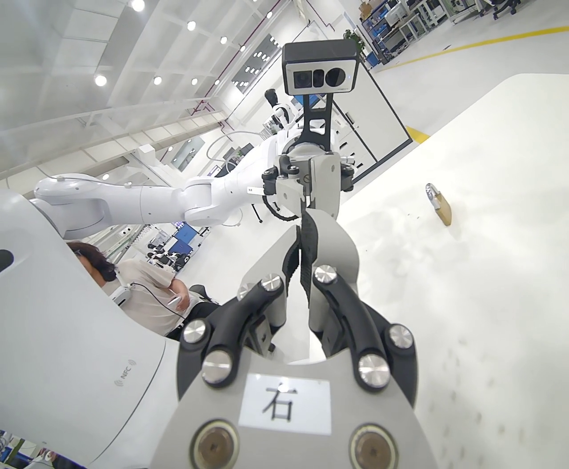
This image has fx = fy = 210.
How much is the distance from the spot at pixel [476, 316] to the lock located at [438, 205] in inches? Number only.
6.0
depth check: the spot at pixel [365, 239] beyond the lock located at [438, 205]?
yes
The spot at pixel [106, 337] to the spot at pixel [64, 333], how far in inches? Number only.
2.2
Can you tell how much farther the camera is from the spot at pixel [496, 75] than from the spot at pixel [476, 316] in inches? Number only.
57.4
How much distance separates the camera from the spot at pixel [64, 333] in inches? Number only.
10.7
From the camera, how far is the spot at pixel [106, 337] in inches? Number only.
12.2
